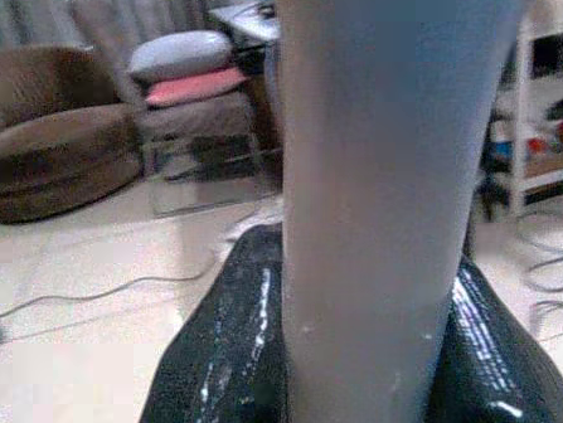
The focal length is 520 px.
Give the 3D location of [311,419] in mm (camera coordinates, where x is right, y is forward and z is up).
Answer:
(4, 66, -27)

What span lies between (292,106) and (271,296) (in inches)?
0.96

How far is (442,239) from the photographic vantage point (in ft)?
0.178

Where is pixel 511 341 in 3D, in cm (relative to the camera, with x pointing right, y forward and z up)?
(2.8, 6.2, -1.6)

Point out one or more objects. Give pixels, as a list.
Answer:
- pale broom handle (383, 190)

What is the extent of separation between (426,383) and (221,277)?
31 millimetres

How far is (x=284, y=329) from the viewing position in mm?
65

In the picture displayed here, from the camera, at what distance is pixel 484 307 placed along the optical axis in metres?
0.065

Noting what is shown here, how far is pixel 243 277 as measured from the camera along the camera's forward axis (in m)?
0.069

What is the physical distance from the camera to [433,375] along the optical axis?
64mm

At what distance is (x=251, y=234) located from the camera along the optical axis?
0.083m

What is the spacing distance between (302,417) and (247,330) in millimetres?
15

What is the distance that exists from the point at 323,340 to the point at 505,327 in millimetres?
24

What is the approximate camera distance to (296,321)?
0.061 metres

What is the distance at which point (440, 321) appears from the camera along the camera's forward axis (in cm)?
6.0
